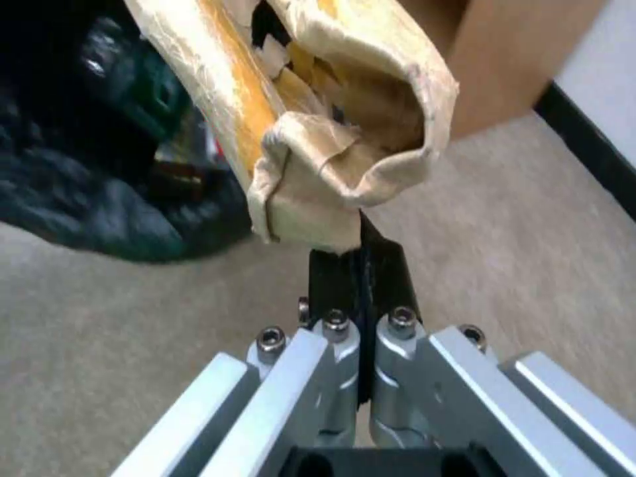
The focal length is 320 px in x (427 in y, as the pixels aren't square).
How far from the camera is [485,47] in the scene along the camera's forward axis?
47.1 centimetres

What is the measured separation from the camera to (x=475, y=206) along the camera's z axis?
20.86 inches

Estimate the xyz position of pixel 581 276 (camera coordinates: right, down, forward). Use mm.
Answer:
(413, 44, 503)

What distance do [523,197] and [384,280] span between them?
1.854ft

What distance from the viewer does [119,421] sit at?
0.320m

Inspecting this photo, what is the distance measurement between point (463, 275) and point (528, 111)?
0.383m

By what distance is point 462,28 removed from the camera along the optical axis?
1.414ft

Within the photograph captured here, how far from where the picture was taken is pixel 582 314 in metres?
0.472

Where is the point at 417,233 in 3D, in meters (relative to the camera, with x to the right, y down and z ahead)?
(0.149, -0.007, 0.485)

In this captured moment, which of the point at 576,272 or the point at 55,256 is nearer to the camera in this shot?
the point at 55,256

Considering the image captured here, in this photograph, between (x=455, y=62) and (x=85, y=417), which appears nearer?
(x=85, y=417)

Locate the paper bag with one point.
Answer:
(318, 145)

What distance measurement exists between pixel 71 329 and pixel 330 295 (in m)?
0.371

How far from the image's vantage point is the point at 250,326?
15.12 inches

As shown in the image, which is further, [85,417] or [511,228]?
[511,228]

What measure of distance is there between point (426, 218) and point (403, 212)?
3.8cm

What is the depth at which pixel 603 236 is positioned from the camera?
21.66 inches

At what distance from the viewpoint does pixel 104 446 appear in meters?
0.309
